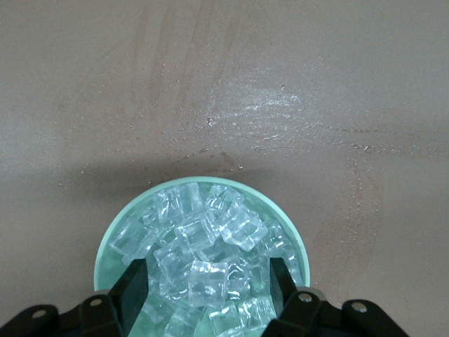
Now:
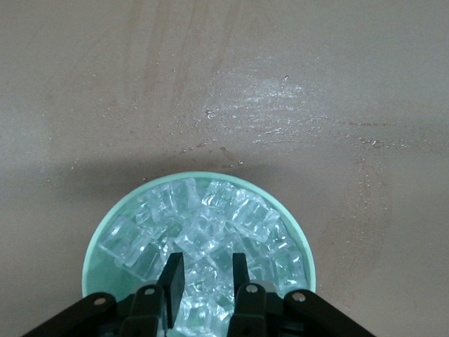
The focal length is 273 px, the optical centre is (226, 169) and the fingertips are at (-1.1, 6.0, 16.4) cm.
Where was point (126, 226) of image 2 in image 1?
[134, 227]
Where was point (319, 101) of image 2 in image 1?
[314, 109]
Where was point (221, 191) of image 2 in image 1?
[223, 194]
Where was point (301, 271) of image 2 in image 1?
[296, 268]
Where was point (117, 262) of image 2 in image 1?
[125, 260]
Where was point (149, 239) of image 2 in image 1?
[155, 239]
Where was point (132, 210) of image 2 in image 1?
[140, 212]
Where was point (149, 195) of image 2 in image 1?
[155, 198]
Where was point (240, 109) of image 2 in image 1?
[240, 117]
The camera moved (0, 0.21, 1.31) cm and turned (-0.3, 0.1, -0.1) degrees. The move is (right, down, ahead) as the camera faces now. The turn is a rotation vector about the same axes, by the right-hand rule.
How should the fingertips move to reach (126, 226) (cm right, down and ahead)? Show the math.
In image 1: (134, 227)
Lens distortion: small
Without the rotation = (134, 227) rotated by (0.3, -0.1, 0.1) degrees = (133, 225)
Shift in x = 133 - 126 = 7 px, too small to triangulate
Depth ≈ 15.7 cm
Right of the camera = (x - centre x) · depth / focal length = (126 - 226) · 15.7 / 273 = -5.8 cm
Down from the camera = (y - centre y) · depth / focal length = (226 - 169) · 15.7 / 273 = 3.3 cm
Offset = (right, down, depth) - fingertips = (-5.8, 3.3, 15.7) - (-1.1, 6.0, 16.4) = (-4.7, -2.7, -0.7) cm
If I closed now, would that point be between the fingertips? no
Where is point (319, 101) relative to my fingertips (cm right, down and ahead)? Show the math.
In image 1: (314, 109)
Lens distortion: small
Without the rotation = (314, 109) rotated by (0.3, -0.1, 0.1) degrees = (314, 108)
Shift in y = 108 - 101 = 7 px, too small to triangulate
Depth ≈ 19.9 cm
Right of the camera = (x - centre x) · depth / focal length = (319 - 226) · 19.9 / 273 = 6.8 cm
Down from the camera = (y - centre y) · depth / focal length = (101 - 169) · 19.9 / 273 = -5.0 cm
Offset = (right, down, depth) - fingertips = (6.8, -5.0, 19.9) - (-1.1, 6.0, 16.4) = (7.9, -11.0, 3.5) cm
If I closed now, would that point be between the fingertips? no
